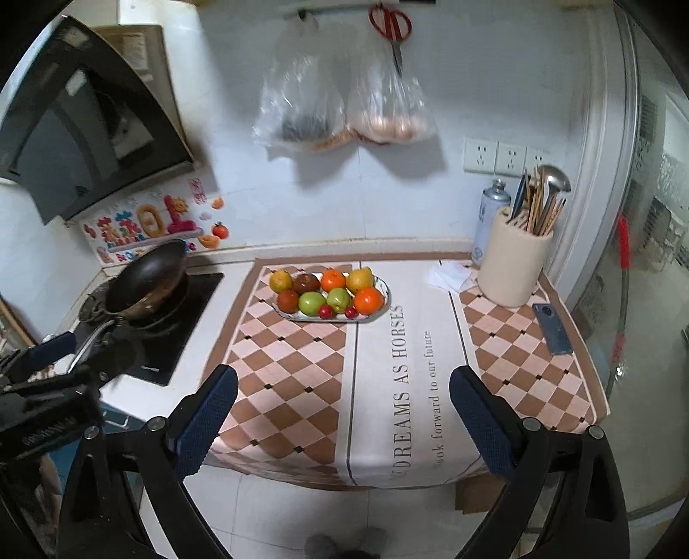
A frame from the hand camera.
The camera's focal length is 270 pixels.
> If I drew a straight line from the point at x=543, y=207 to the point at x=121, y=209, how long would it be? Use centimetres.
about 129 centimetres
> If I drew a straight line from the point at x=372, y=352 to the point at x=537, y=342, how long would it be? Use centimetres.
about 38 centimetres
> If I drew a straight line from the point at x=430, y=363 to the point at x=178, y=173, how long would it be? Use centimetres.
about 74 centimetres
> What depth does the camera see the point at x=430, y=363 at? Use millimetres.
about 487 millimetres
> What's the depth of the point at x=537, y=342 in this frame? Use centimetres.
about 47 centimetres
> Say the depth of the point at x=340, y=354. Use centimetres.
about 53 centimetres
